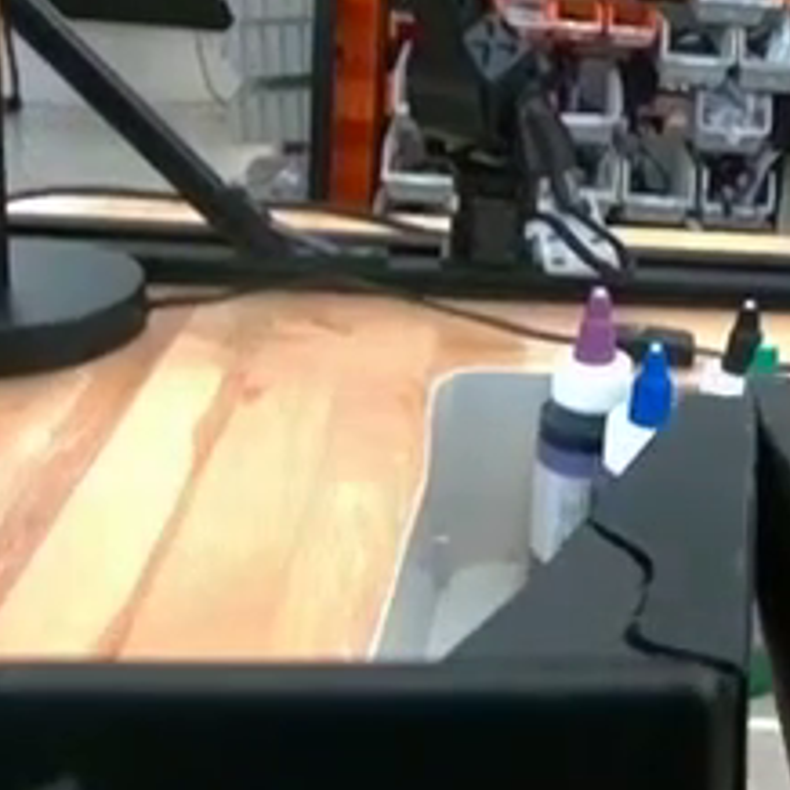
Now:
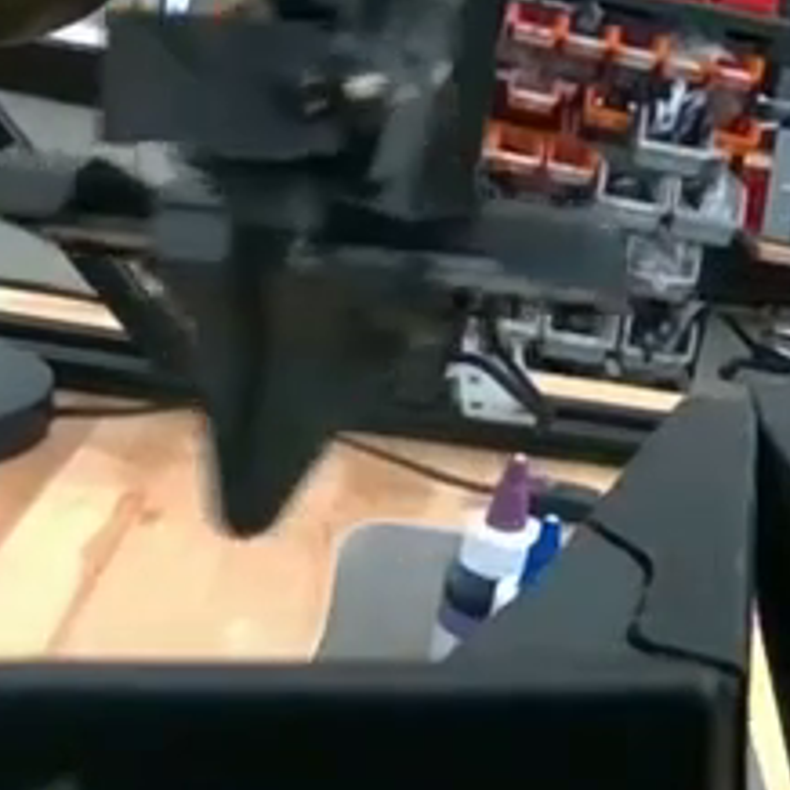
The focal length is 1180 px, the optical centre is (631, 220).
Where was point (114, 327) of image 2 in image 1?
[198, 222]
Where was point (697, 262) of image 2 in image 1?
[769, 112]
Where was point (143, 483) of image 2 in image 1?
[242, 364]
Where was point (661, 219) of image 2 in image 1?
[728, 71]
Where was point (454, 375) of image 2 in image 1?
[532, 234]
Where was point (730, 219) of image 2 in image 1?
out of view
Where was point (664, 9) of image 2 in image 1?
out of view
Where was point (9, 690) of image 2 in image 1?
on the gripper
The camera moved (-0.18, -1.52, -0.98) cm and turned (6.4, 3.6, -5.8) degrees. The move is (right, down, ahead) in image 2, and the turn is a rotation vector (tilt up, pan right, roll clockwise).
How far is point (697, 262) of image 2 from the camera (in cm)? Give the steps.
In image 1: (769, 112)
Lens distortion: small
Without the rotation = (769, 112) rotated by (-6.4, -3.6, 5.8) degrees = (697, 255)
Parallax in y = 255 − 262 = -7 px, too small to triangulate
Depth by eye ≈ 227.4 cm
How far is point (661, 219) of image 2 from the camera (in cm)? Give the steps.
In image 1: (728, 71)
Lens distortion: small
Without the rotation = (728, 71) rotated by (-6.4, -3.6, 5.8) degrees = (661, 210)
Parallax in y = 210 − 219 = -9 px, too small to triangulate
Depth by eye ≈ 225.5 cm
